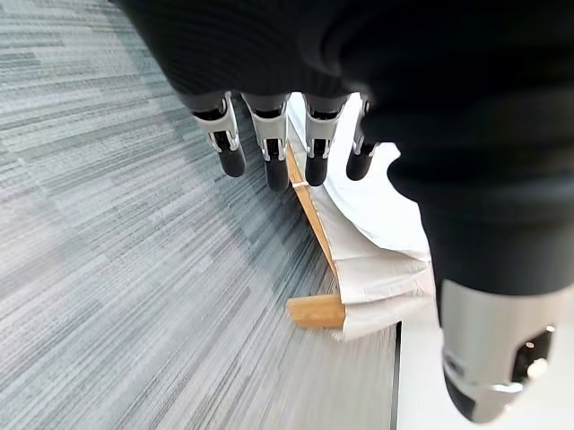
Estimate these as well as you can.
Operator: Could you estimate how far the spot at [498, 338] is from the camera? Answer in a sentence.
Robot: The camera is 6.2 centimetres from the spot at [498, 338].
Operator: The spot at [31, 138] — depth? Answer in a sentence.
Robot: The depth is 47.5 centimetres.
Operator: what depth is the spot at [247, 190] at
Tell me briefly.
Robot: 89.3 centimetres.
